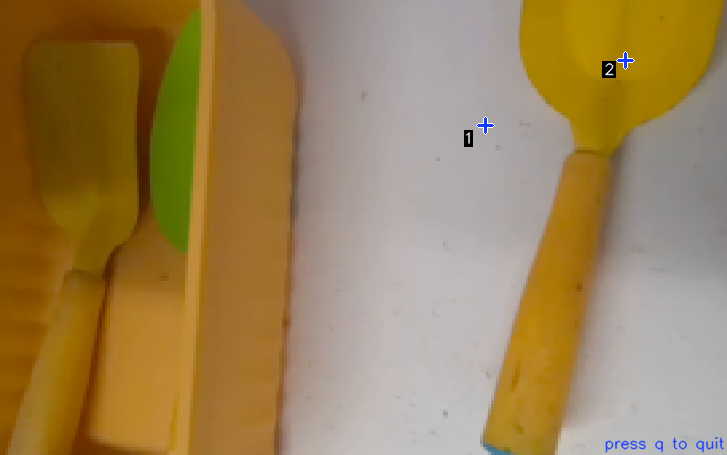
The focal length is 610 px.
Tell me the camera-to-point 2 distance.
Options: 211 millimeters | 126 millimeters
211 millimeters
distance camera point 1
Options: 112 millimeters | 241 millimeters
241 millimeters
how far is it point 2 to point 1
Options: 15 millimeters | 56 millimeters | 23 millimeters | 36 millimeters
56 millimeters
